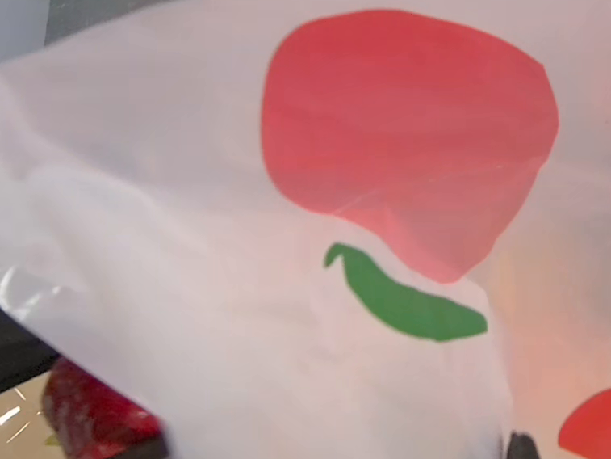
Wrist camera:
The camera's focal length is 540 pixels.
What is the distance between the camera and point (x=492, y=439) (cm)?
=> approximately 8.4 centimeters
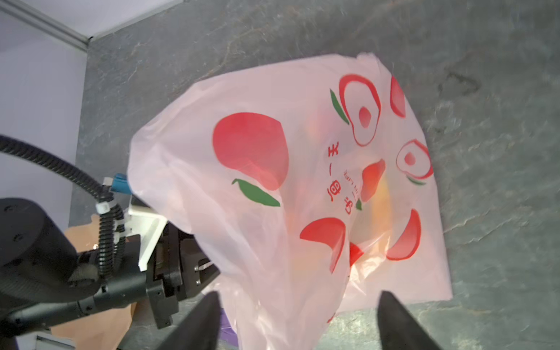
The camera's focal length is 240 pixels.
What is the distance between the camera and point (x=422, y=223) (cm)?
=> approximately 30.7 centimeters
